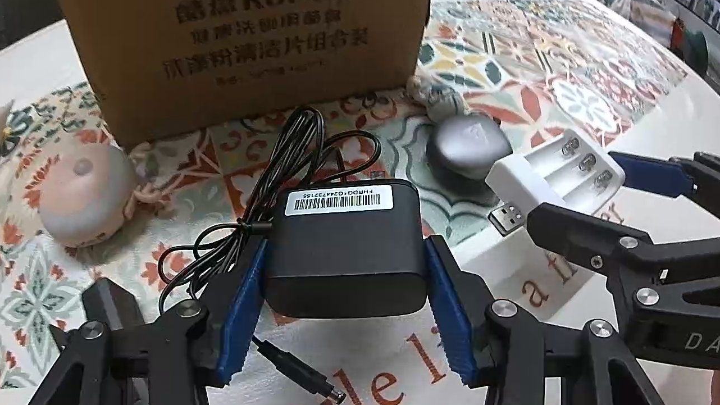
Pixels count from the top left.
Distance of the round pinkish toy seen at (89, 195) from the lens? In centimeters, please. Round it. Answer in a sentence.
The camera sees the round pinkish toy seen at (89, 195) at a depth of 14cm.
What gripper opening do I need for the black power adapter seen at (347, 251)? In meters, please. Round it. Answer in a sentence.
A gripper closing on the black power adapter seen at (347, 251) needs an opening of about 0.05m.
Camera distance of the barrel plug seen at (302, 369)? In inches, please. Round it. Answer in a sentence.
From the viewpoint of this photo, the barrel plug seen at (302, 369) is 4in away.
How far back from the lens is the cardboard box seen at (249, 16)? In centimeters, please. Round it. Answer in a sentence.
The distance from the camera to the cardboard box seen at (249, 16) is 17cm.
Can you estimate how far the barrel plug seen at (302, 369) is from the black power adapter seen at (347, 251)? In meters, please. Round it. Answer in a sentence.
distance from the black power adapter seen at (347, 251) to the barrel plug seen at (302, 369) is roughly 0.05m
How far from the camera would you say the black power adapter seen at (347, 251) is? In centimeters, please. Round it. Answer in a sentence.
Looking through the camera, the black power adapter seen at (347, 251) is about 10cm away.
